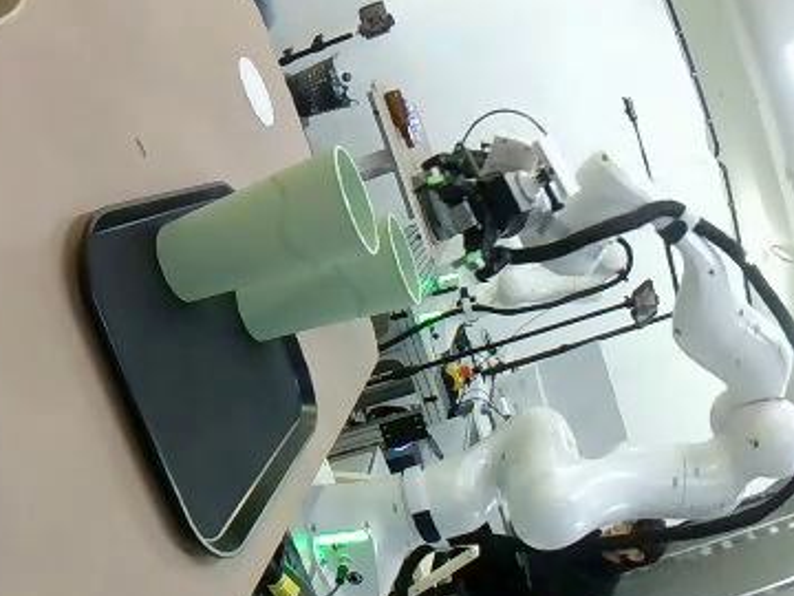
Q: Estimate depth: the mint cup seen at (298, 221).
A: 548 mm
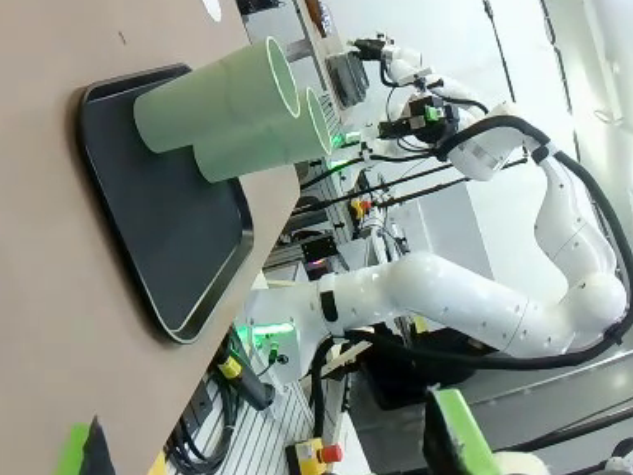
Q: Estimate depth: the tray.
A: 641 mm
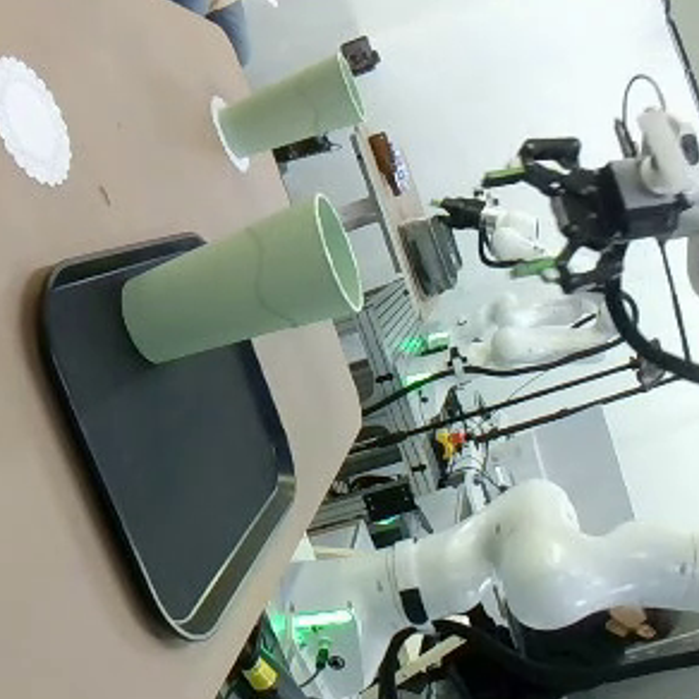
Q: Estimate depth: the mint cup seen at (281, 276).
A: 546 mm
